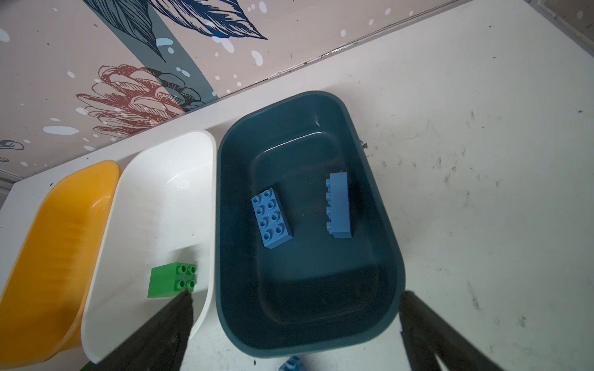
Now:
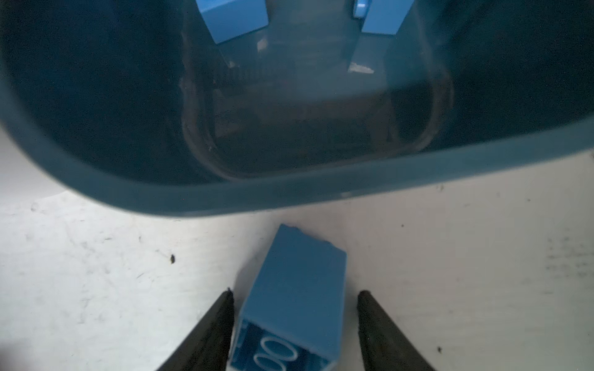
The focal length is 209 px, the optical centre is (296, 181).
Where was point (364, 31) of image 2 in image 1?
[336, 237]
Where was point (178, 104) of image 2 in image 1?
[256, 283]
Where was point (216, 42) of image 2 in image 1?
[271, 248]
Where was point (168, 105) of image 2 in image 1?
[253, 287]
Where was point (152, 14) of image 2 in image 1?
[247, 247]
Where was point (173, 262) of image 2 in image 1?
[255, 364]
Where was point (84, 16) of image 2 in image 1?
[232, 275]
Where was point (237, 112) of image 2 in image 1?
[281, 283]
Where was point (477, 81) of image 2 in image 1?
[386, 272]
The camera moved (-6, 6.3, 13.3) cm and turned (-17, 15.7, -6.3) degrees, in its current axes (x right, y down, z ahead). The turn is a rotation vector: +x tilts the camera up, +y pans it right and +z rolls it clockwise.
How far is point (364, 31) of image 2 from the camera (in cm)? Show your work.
Match in image 1: (336, 237)
Lens distortion: small, but non-square pixels can throw off triangulation
Depth ≈ 11.2 cm
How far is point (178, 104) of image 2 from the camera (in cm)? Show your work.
Match in image 1: (256, 283)
Lens distortion: small, but non-square pixels can throw off triangulation
Depth ≈ 10.2 cm
